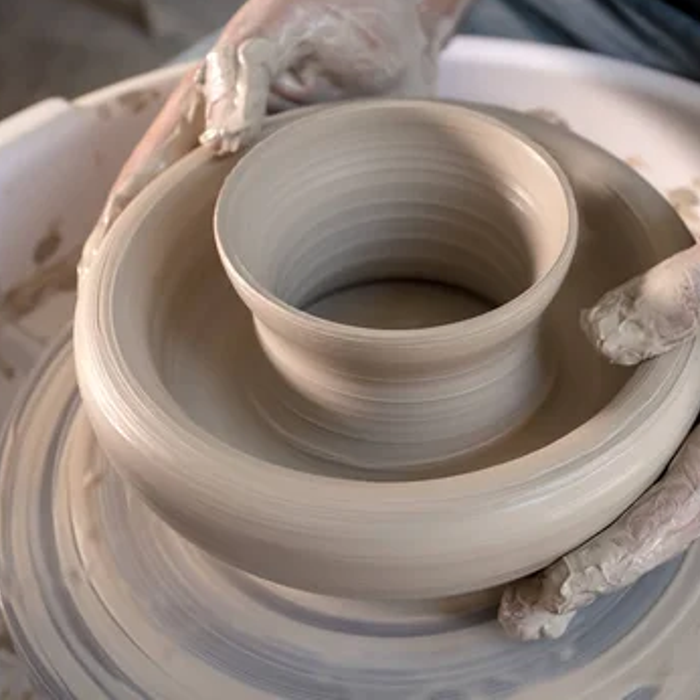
The 3D distance between the spot at pixel column 243, row 508 and the clay bowl located at column 340, row 510 comes to 34 mm.
The 3D distance between the spot at pixel column 369, row 551 and the spot at pixel column 652, row 476 comes to 113 mm.
Relative to the camera, the clay bowl located at column 340, row 510 sits at a depth of 610 mm.
The distance between the lens and the spot at pixel column 369, row 551 is 612 mm.
The scene depth at the spot at pixel column 652, row 476 is 657 mm.
The depth of the spot at pixel column 243, row 508 is 614 mm.
